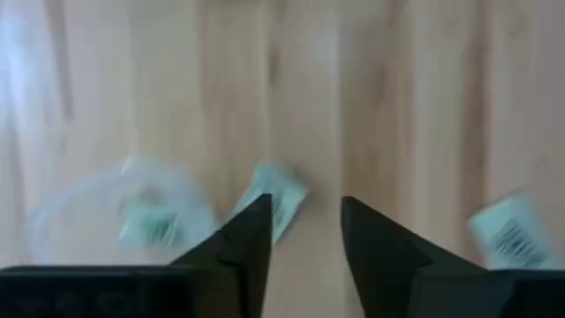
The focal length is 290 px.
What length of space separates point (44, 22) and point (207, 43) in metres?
0.127

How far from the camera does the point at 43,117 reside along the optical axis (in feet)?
0.702

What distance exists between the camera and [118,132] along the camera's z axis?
0.683 feet

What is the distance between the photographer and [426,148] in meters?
0.187

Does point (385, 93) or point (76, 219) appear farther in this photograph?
point (76, 219)

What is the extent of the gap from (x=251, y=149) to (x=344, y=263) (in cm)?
10.2

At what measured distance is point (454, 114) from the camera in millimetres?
184

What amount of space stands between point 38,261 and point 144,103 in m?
0.152

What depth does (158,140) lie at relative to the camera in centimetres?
20.5

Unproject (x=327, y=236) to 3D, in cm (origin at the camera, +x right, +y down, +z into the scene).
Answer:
(2.9, 5.2, 19.7)

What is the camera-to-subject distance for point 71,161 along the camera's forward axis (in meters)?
0.214

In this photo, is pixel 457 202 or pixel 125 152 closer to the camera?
pixel 457 202

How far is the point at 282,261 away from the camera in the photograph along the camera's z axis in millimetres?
202

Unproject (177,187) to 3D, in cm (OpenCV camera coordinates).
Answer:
(-7.7, 1.9, 20.6)

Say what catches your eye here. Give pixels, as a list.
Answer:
- blurred pale green packet (275, 196)
- small clear tub (105, 208)

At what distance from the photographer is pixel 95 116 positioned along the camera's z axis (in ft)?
0.687

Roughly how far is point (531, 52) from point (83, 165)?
0.316 metres
